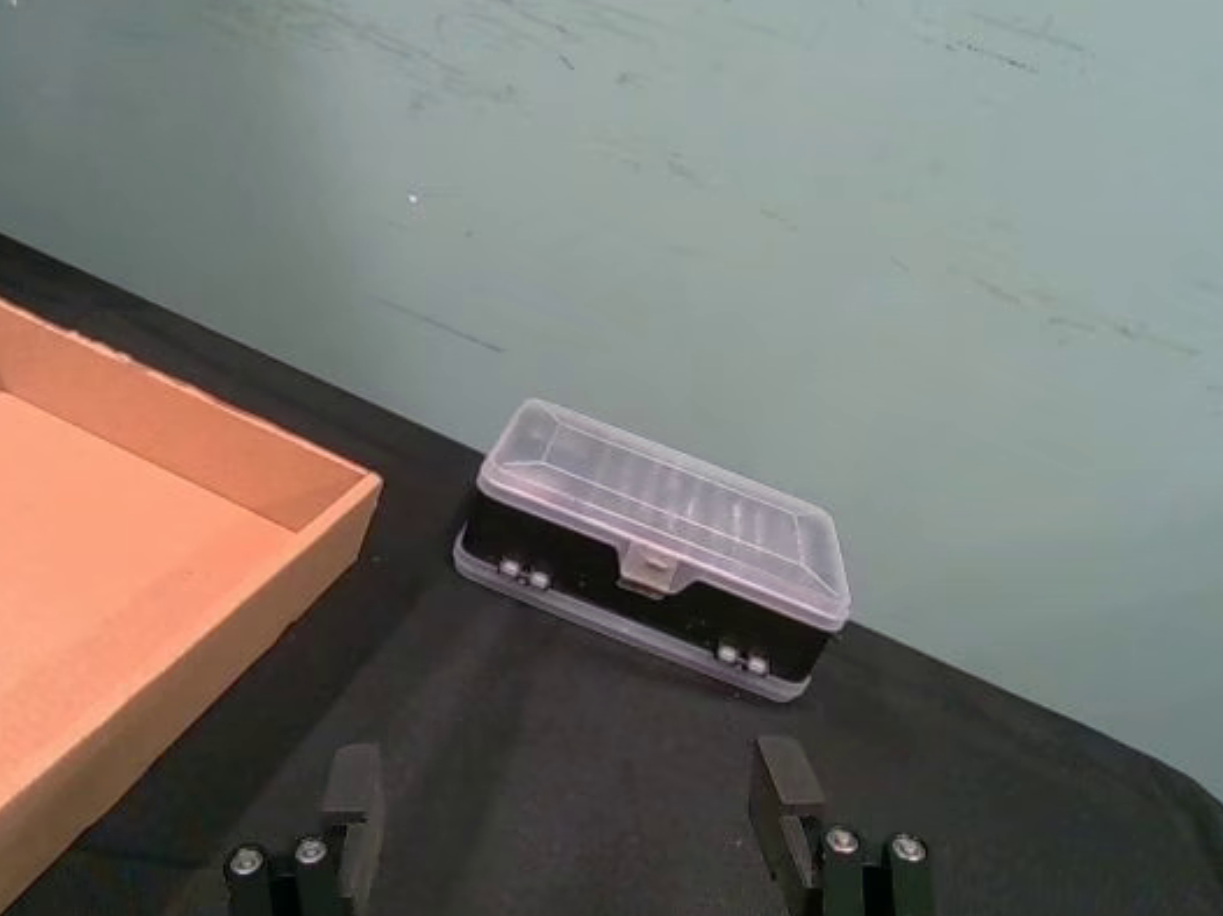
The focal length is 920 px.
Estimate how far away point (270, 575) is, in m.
0.278
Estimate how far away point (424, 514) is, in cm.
41.2
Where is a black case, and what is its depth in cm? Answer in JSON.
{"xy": [652, 542], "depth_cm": 36.0}
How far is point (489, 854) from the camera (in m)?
0.265
